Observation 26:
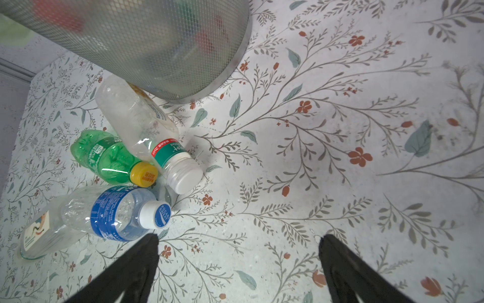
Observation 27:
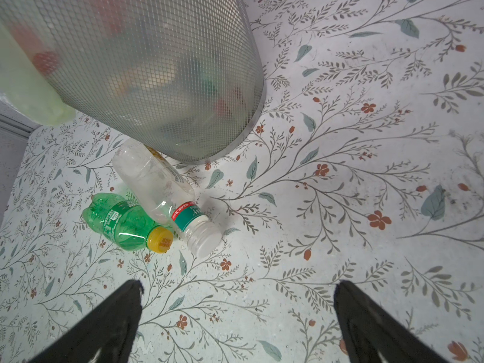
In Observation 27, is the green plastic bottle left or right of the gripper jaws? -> left
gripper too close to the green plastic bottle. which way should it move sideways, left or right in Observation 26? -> right
